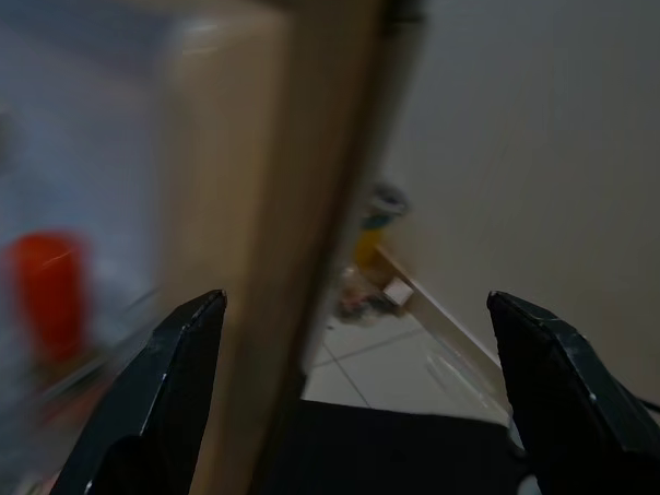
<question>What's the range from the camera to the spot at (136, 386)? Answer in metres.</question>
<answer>0.072</answer>
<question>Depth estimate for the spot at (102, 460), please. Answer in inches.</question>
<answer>2.4</answer>
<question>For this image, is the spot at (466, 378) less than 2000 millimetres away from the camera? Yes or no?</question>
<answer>Yes</answer>
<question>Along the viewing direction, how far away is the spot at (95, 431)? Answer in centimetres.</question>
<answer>6.4</answer>
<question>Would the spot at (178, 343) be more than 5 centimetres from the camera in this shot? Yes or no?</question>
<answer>Yes</answer>
